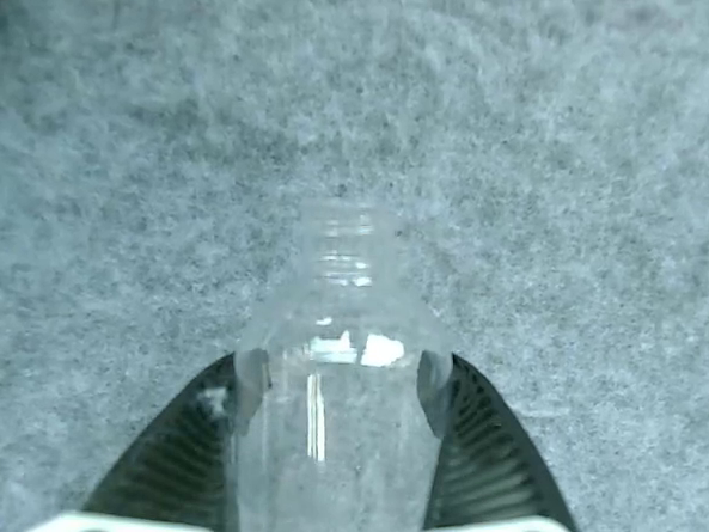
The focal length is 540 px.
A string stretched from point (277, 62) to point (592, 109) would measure nine centimetres.
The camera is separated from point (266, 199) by fourteen centimetres.
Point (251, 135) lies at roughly fourteen centimetres from the camera.
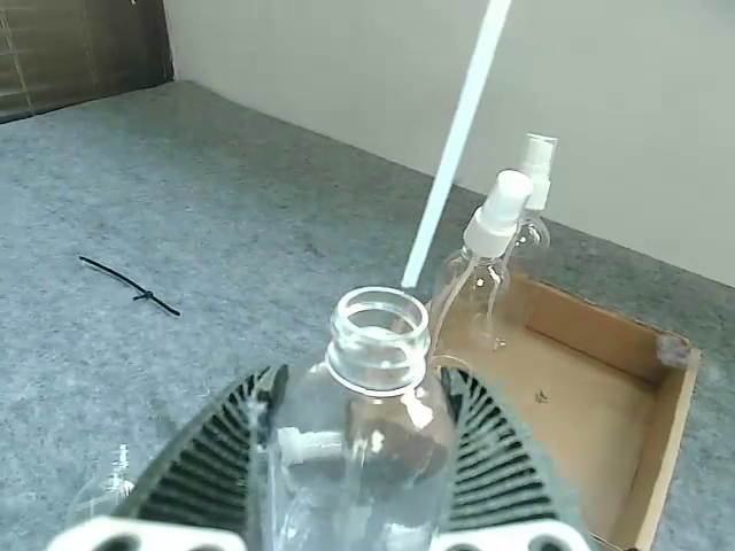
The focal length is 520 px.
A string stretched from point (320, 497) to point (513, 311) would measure twenty-seven centimetres.
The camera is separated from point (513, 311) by thirty-five centimetres.
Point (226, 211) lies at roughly forty-eight centimetres from the camera.
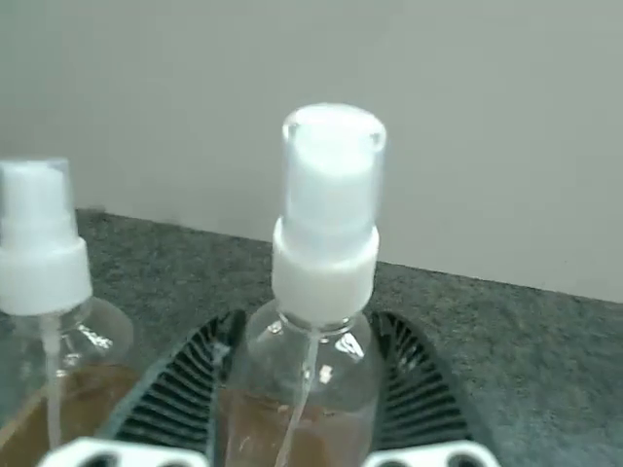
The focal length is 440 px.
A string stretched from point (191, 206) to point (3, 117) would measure fifteen centimetres.
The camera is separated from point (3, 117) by thirty-three centimetres.
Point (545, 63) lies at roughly twenty-four centimetres from the camera.
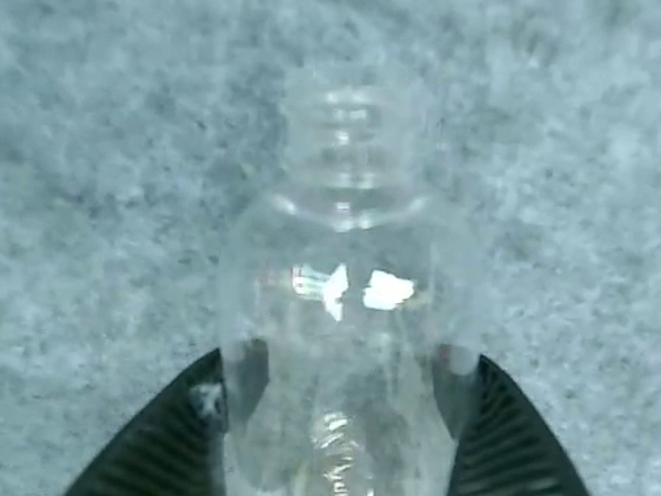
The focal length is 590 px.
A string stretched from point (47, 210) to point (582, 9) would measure ten centimetres.
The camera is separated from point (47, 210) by eleven centimetres.
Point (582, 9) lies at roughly nine centimetres from the camera.
